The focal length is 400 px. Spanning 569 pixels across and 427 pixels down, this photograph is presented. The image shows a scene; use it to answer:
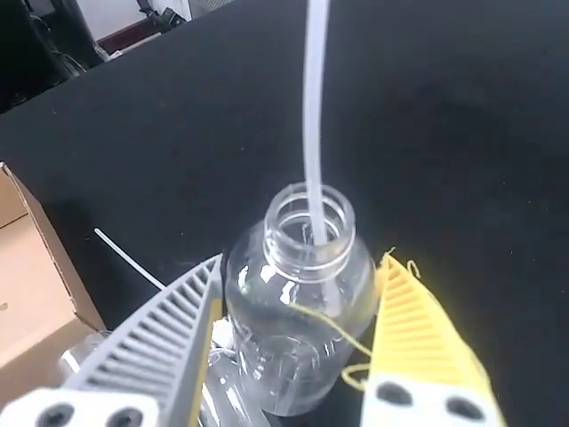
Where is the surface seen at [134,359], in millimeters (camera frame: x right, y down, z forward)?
(-30, 33, 87)

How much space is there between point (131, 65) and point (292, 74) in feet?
0.653

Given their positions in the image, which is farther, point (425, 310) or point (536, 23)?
point (536, 23)

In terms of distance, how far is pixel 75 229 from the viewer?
13.70 inches

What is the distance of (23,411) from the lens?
69 mm

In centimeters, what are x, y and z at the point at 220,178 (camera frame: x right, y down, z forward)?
(-4.9, -2.6, 36.8)

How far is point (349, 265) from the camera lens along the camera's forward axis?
0.372ft

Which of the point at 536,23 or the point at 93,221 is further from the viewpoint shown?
the point at 536,23

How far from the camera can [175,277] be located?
0.308 meters

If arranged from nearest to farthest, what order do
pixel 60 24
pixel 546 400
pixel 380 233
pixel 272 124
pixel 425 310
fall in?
pixel 425 310 → pixel 546 400 → pixel 380 233 → pixel 272 124 → pixel 60 24

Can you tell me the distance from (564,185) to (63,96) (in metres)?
0.507

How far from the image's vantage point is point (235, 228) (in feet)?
1.087

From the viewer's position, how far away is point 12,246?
331mm

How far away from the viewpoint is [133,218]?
35.1 centimetres

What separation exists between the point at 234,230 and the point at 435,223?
158 millimetres

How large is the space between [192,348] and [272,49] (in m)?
0.458

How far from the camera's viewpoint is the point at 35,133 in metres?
0.433
